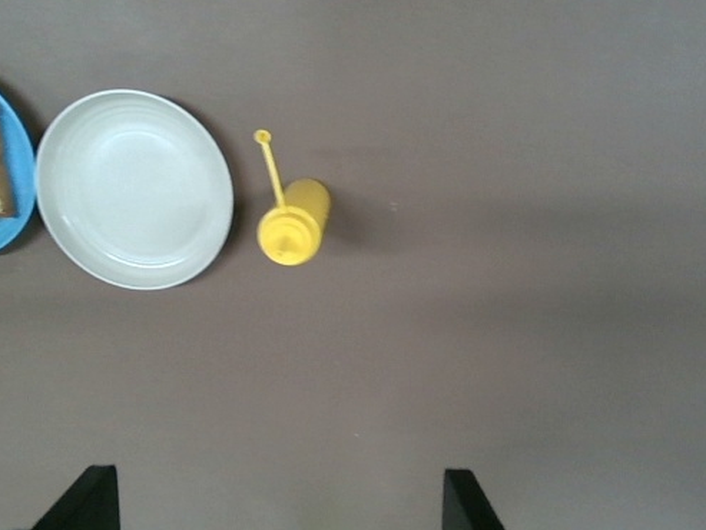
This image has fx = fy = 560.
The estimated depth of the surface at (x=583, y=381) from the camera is 61.7 cm.
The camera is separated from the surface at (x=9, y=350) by 62.1 cm.
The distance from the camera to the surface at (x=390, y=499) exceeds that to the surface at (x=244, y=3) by 16.6 cm.
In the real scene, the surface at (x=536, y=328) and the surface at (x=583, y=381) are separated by 8.6 cm, point to point.
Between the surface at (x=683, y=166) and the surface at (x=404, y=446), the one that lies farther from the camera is the surface at (x=404, y=446).
